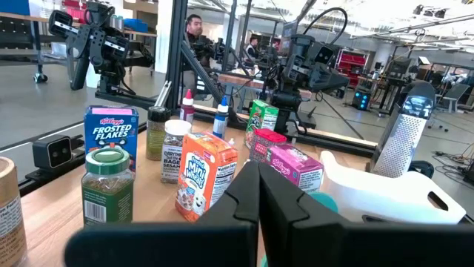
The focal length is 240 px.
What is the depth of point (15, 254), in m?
0.232
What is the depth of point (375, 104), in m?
5.341
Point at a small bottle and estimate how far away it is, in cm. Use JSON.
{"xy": [187, 115], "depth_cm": 64.3}
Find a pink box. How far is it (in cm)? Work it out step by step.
Pixel: (300, 167)
Endpoints: (267, 149), (320, 182)
Span in pixels = √((320 − 267)² + (182 − 149)²) = 62 px
True span ≈ 8.1 cm
Distance from the camera = focal length × true span / span in pixels = 240 × 8.1 / 62 = 31.4 cm
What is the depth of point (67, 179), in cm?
38.9
